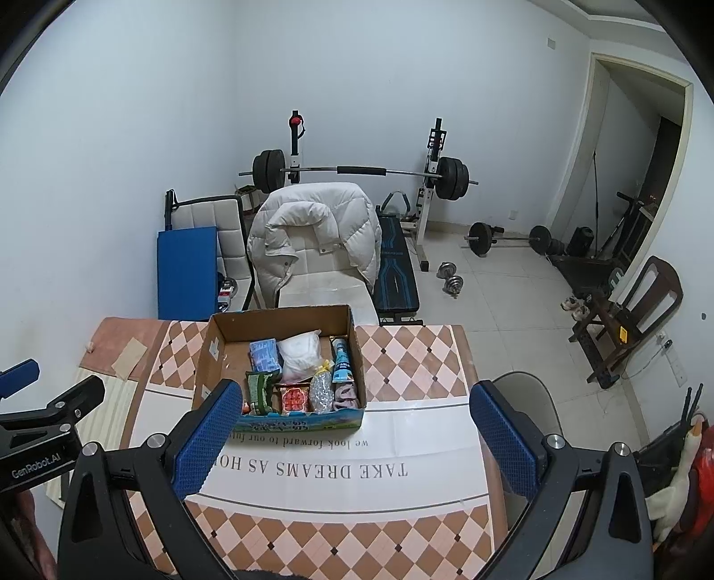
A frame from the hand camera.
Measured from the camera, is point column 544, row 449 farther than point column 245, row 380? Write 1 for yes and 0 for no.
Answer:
0
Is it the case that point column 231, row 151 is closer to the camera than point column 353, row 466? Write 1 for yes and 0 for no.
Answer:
0
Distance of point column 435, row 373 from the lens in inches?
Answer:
24.5
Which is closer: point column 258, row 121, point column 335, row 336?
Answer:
point column 335, row 336
